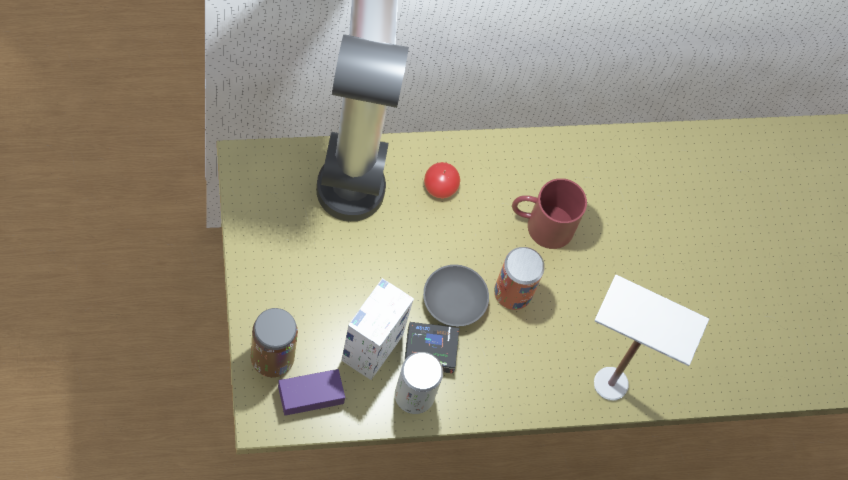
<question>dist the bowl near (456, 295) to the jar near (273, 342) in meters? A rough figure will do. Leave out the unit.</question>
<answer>0.4</answer>
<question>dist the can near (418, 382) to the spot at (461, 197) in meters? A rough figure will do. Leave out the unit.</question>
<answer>0.4</answer>
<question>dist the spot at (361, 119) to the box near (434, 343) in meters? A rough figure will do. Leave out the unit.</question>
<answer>0.4</answer>
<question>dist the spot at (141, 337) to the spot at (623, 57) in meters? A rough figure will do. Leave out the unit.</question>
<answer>1.2</answer>
